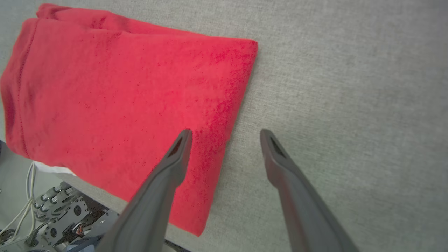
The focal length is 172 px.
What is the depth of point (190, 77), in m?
0.133
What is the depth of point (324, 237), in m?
0.055
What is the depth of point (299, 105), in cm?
13.3
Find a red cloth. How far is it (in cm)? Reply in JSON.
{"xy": [116, 88], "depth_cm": 14.1}
